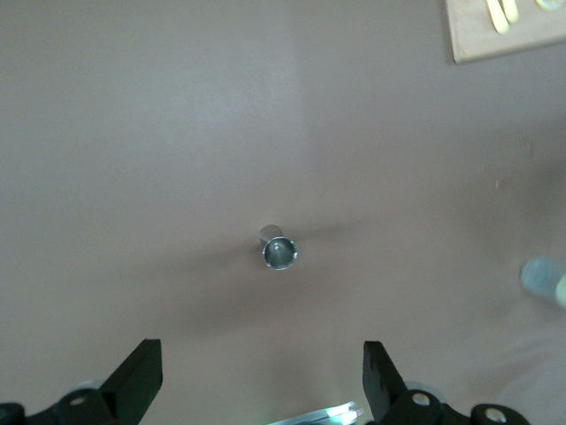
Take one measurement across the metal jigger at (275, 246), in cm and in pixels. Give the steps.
Physical size ≈ 4.4 cm
Edge pixels: (262, 251), (292, 241)
Apparent size = √((292 − 262)² + (251 − 241)²) = 32 px
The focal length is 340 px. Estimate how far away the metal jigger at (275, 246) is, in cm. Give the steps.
Depth = focal length × physical size / apparent size = 340 × 4.4 / 32 = 46.8 cm
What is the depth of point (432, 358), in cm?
69.5
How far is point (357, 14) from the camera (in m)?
0.555
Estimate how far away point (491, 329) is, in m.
0.708
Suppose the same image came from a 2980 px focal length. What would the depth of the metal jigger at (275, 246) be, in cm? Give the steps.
Depth = focal length × physical size / apparent size = 2980 × 4.4 / 32 = 409.8 cm
